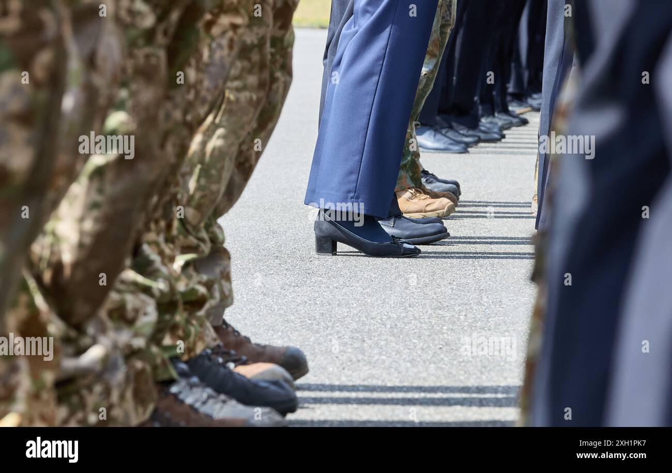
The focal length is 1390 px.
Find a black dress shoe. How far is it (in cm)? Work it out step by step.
Location: (242, 384)
Edges: (176, 361), (297, 407)
Span in the image = sqrt((297 - 176)**2 + (407 - 361)**2) = 129 px
Real span ~ 23.3 cm
Depth = focal length * real span / span in the image = 1390 * 23.3 / 129 = 251.1 cm
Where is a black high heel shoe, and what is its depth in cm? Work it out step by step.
Location: (356, 241)
Edges: (316, 232), (419, 253)
Span in the image = sqrt((419 - 316)**2 + (253 - 232)**2) = 105 px
Real span ~ 28.0 cm
Depth = focal length * real span / span in the image = 1390 * 28.0 / 105 = 370.7 cm
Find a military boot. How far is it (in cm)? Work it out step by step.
Location: (205, 408)
Edges: (156, 401), (286, 421)
Span in the image = sqrt((286 - 156)**2 + (421 - 401)**2) = 132 px
Real span ~ 22.0 cm
Depth = focal length * real span / span in the image = 1390 * 22.0 / 132 = 231.7 cm
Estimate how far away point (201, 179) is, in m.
2.555
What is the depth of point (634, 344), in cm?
163.9
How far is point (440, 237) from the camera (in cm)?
393.1
